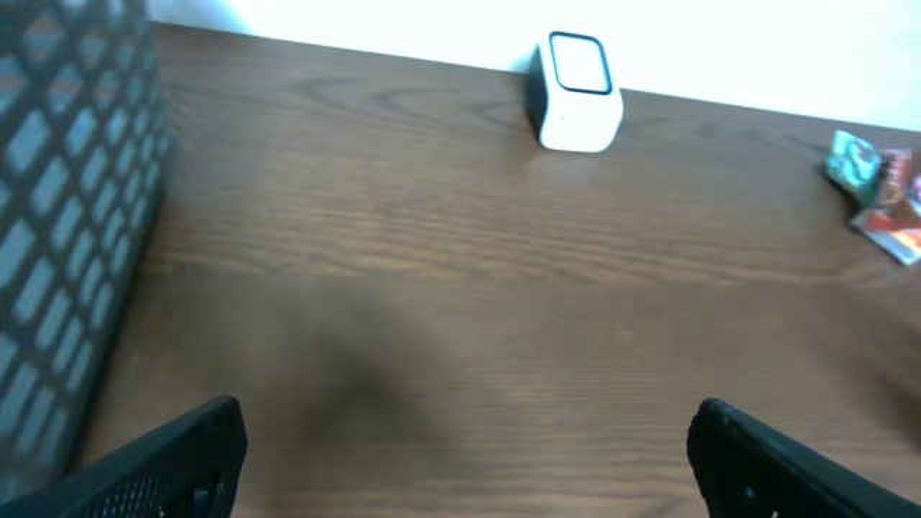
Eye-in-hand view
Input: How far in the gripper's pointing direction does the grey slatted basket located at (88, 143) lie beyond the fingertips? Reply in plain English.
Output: The grey slatted basket lies ahead of the gripper tips, along the gripper axis, by 6.0in.
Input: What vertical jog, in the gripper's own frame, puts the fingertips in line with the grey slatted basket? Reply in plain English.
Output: From the hand camera's perspective, the grey slatted basket is offset from the gripper centerline by 1.0in up.
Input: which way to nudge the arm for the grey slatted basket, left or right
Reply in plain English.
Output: To grasp the grey slatted basket, the jaws have to slide left.
